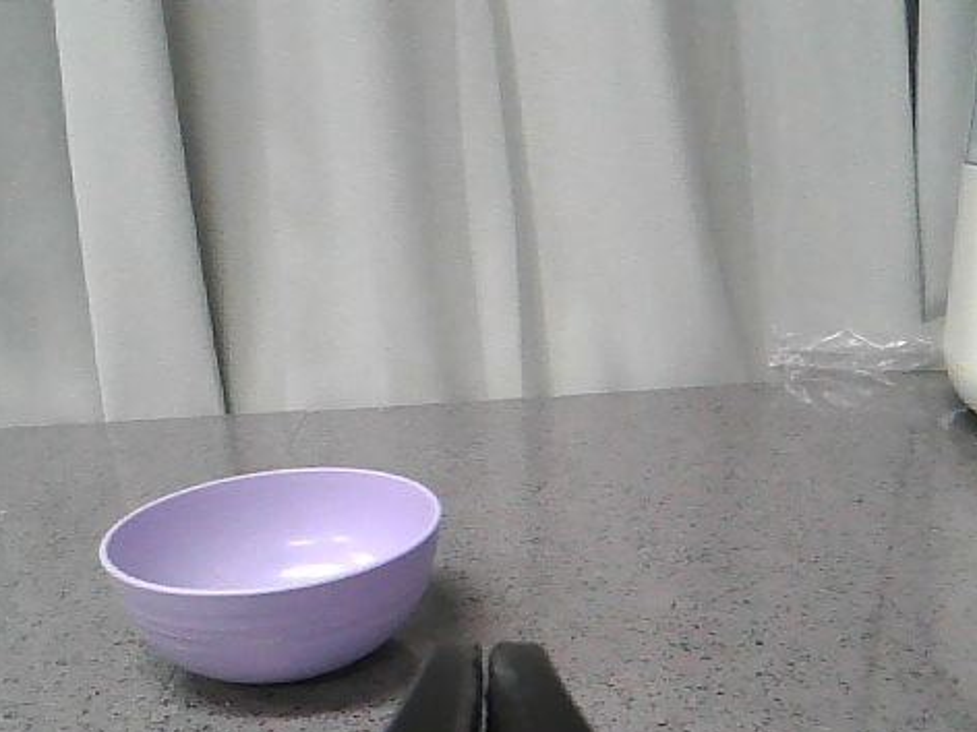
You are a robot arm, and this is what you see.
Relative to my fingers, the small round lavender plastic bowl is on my left.
